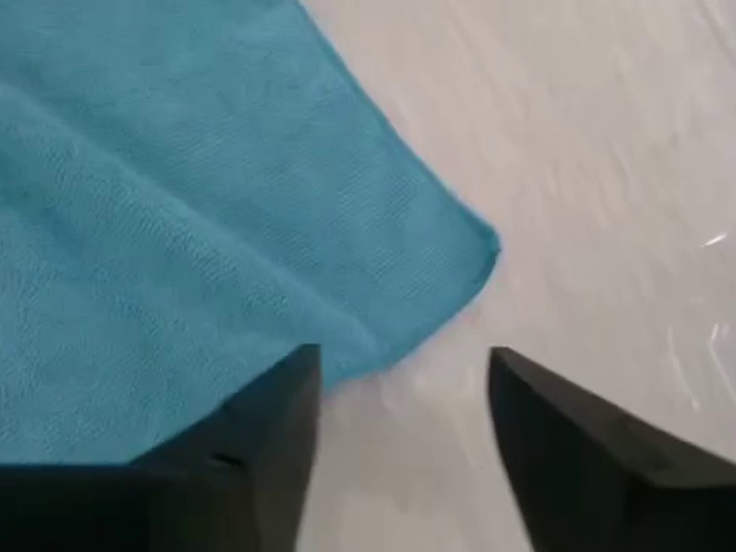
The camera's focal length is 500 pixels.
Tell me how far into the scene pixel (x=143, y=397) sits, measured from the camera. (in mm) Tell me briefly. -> That's 173 mm.
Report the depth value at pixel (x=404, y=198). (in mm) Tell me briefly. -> I'd estimate 206 mm.
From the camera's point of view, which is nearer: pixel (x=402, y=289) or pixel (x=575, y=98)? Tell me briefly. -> Going with pixel (x=402, y=289).
